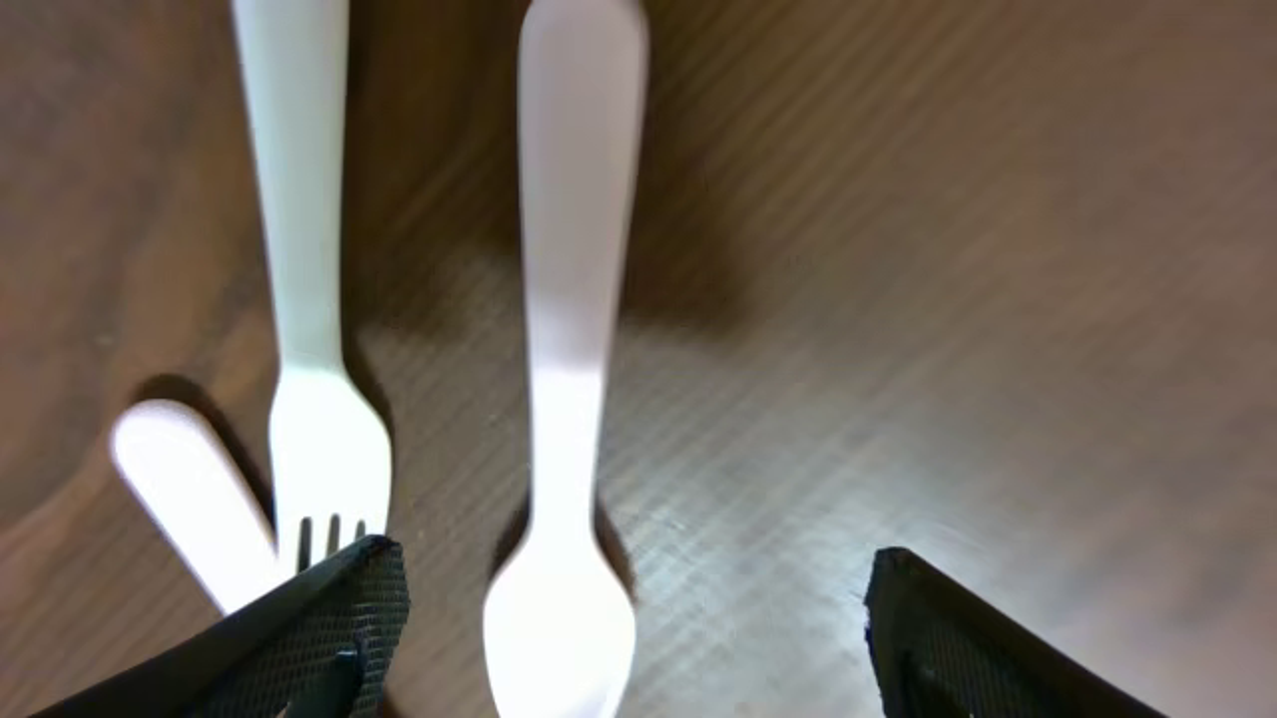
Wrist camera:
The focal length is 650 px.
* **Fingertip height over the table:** 4.5 cm
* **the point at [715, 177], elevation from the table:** 0.0 cm
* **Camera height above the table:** 12.8 cm
